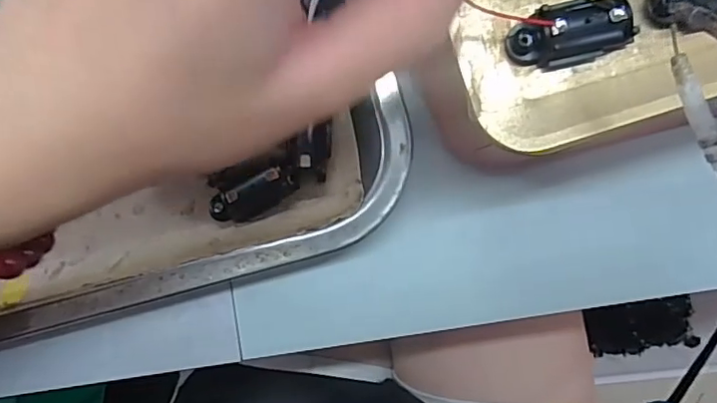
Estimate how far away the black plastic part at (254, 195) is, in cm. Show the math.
Opposite edges: (210, 216), (298, 177)
Actual size ≈ 3.9 cm
Apparent size = √((298 − 210)² + (216 − 177)²) = 96 px
Focal length ≈ 560 px
Distance = focal length × actual size / apparent size = 560 × 3.9 / 96 = 22.8 cm
